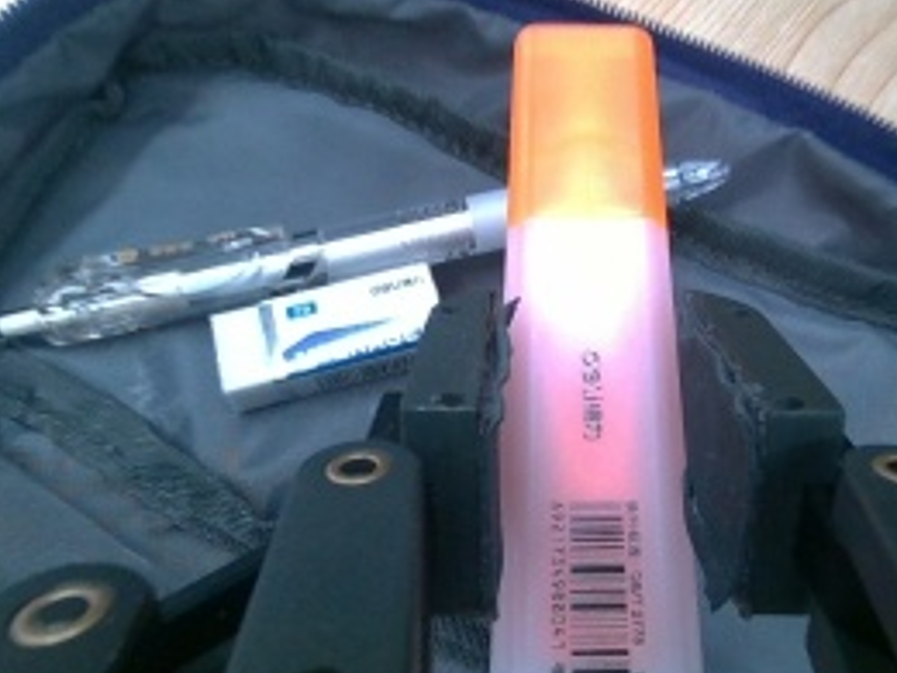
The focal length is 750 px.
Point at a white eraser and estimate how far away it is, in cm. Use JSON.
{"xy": [326, 339], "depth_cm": 14.3}
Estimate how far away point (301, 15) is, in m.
0.161
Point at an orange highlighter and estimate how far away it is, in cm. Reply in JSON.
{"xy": [595, 640], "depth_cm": 9.2}
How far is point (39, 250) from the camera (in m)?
0.155
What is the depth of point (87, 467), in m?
0.139
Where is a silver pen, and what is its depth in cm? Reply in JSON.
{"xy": [132, 288], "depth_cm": 15.0}
